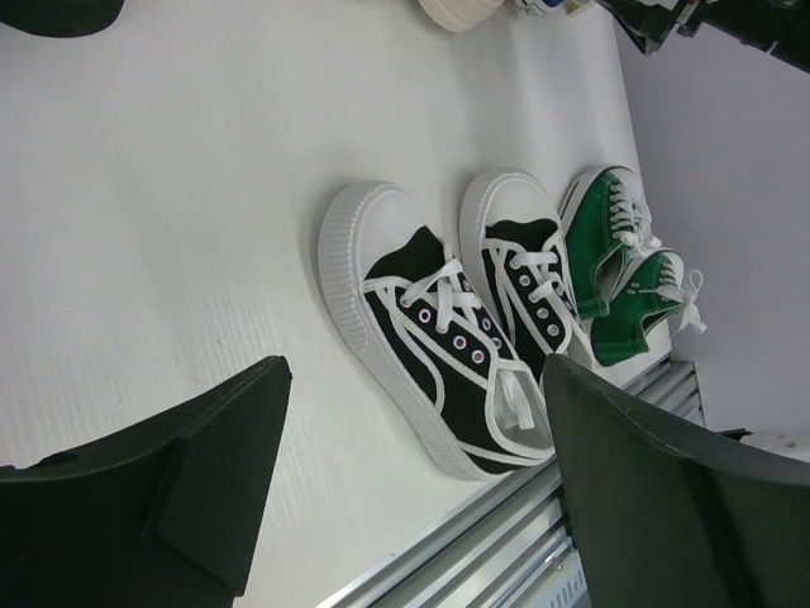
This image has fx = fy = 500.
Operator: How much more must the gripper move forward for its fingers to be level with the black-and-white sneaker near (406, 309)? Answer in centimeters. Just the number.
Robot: 12.6
